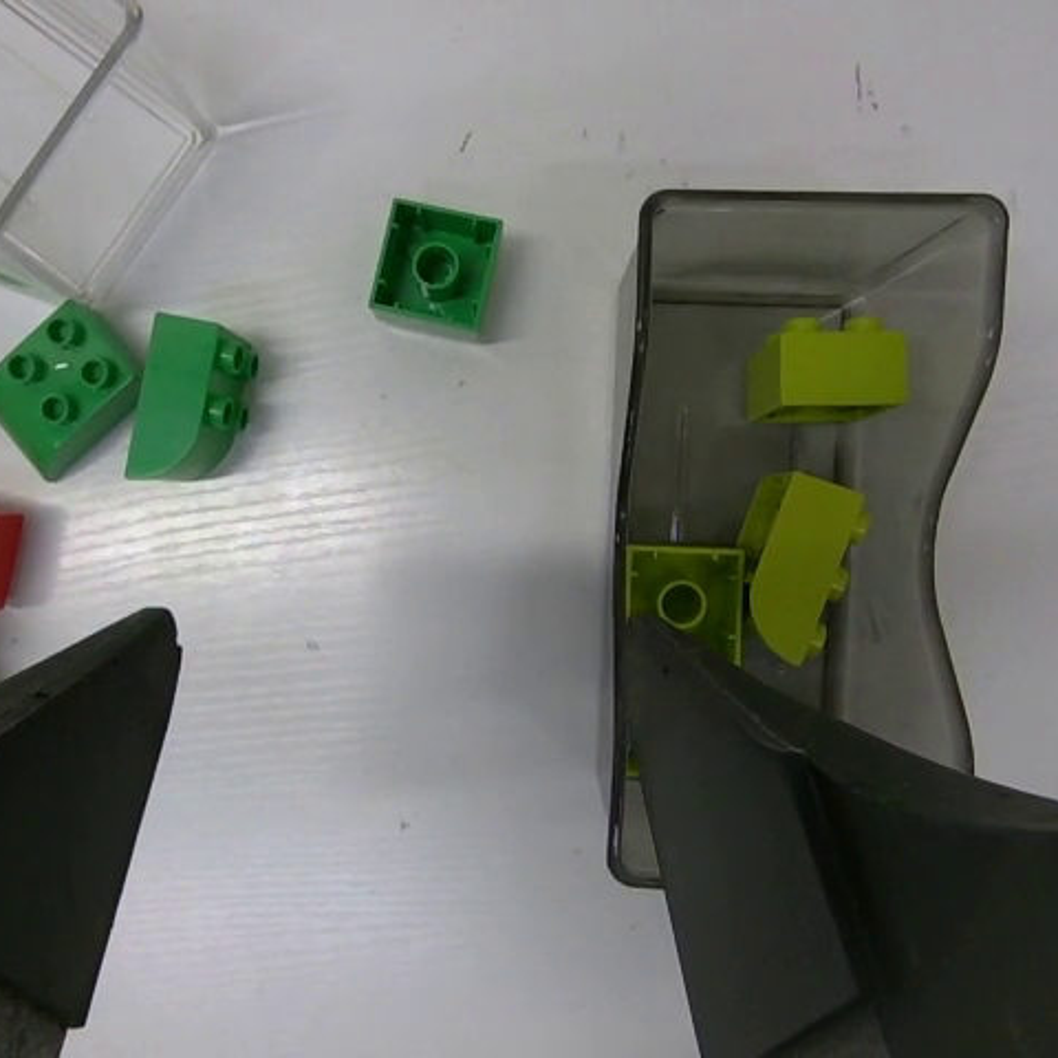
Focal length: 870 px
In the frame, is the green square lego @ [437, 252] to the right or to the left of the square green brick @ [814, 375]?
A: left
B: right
A
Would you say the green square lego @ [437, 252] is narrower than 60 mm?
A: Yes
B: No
A
